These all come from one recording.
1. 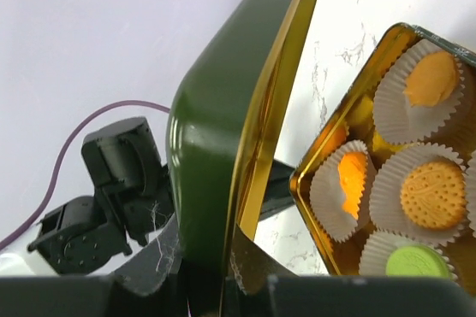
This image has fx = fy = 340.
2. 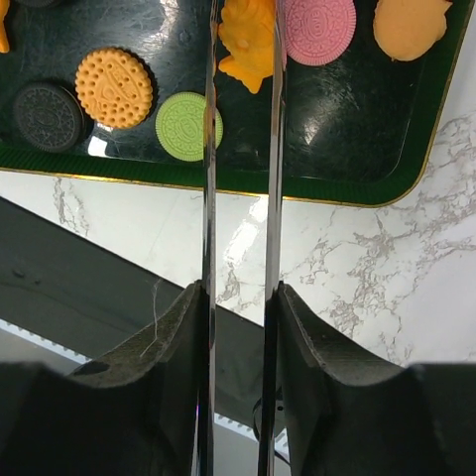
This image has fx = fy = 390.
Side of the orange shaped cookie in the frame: left.
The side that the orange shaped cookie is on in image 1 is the right.
